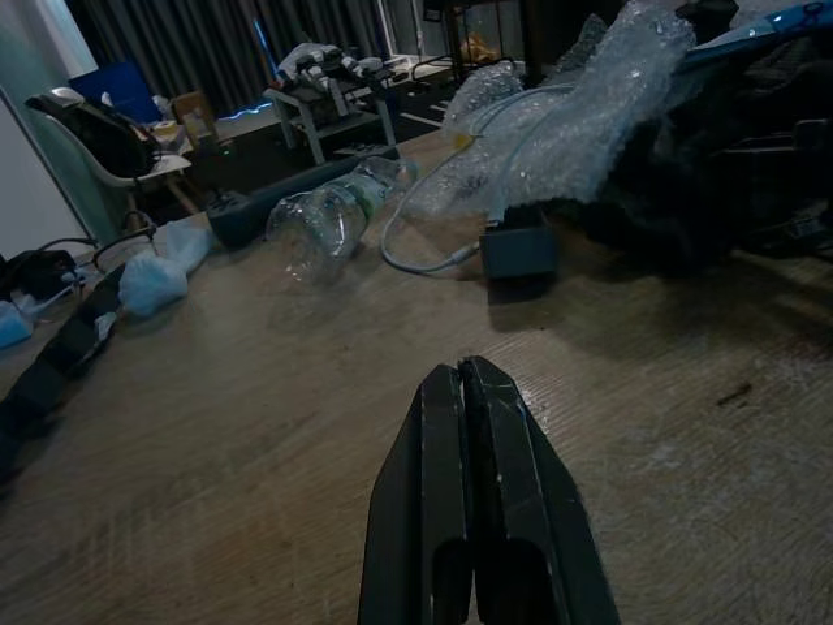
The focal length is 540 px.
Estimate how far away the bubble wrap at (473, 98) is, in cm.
50.3
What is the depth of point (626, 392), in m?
0.238
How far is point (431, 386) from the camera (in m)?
0.096
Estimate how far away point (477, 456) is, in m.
0.079
